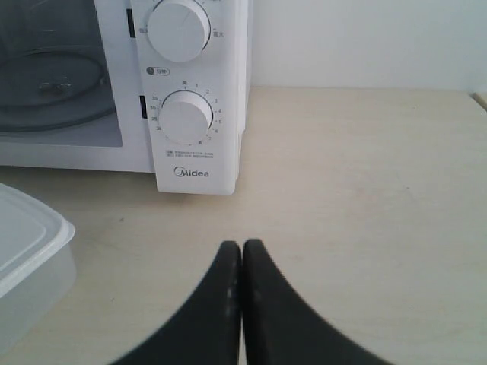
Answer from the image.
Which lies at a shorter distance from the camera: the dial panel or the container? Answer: The container.
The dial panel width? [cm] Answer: 4.4 centimeters.
